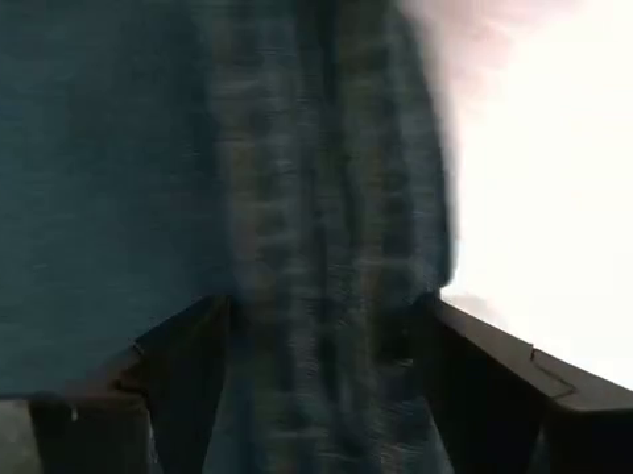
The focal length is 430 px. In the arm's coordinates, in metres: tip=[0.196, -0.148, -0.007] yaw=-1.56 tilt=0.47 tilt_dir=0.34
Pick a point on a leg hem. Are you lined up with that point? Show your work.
Leg hem: pixel (315, 198)
Spot straight below the gripper: (318, 311)
Gap right in the image ≈ -0.001 m
Gap up in the image ≈ 0.029 m
Image right, in the arm's axes = (cos(yaw), sin(yaw)) = (cos(-1.56), sin(-1.56)) = (0.011, -1.000)
Image up, in the arm's axes = (-sin(yaw), cos(yaw)) = (1.000, 0.011)
Move = gap right × image right + gap up × image up = -0.001 × (0.011, -1.000) + 0.029 × (1.000, 0.011) = (0.029, 0.001) m
Goal = tip + move = (0.196, -0.148) + (0.029, 0.001) = (0.225, -0.147) m
Distance to move = √(0.029² + 0.001²) = 0.029 m
Lined up (within 0.02 m)? 0.029 ≥ 0.02, so no
